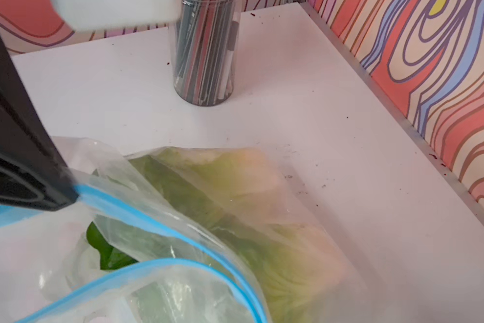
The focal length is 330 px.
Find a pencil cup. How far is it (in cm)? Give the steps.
Position in the image: (203, 37)
Opposite edges: (171, 44), (235, 46)
Size in pixels = sqrt((235 - 171)**2 + (46 - 44)**2) = 64 px
Real size ~ 7.8 cm
Depth = focal length * real size / size in pixels = 330 * 7.8 / 64 = 40.2 cm
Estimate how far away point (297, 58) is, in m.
0.530
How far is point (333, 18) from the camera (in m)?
0.602
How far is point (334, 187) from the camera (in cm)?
41.0
